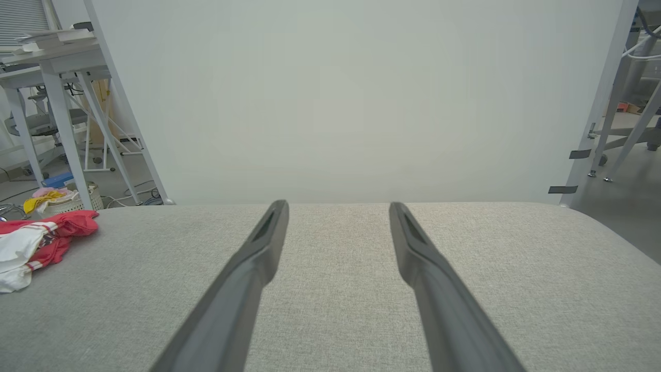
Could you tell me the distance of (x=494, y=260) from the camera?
31.9 cm

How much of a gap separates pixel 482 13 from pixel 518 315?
547 mm

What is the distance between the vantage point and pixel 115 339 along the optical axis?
0.26 metres

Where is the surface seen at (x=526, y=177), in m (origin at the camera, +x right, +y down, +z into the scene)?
(0.497, -0.018, 0.625)

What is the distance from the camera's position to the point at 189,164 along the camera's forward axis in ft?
2.59

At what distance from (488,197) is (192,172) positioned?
0.87 m

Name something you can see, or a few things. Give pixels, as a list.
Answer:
- garment (35,241)

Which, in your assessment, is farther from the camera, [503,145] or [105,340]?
[503,145]

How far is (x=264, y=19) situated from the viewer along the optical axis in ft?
1.86

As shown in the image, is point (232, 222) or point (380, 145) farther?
point (380, 145)

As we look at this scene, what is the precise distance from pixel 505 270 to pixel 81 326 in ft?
1.65

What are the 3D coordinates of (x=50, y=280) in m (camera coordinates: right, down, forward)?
(-0.408, 0.140, 0.349)

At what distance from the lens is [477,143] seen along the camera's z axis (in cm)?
60.9

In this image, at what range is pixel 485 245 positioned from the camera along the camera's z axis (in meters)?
0.35

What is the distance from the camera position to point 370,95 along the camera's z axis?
1.978 ft

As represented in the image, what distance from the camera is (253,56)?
60.9cm

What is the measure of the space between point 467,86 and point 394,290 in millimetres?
494

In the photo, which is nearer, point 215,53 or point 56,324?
point 56,324
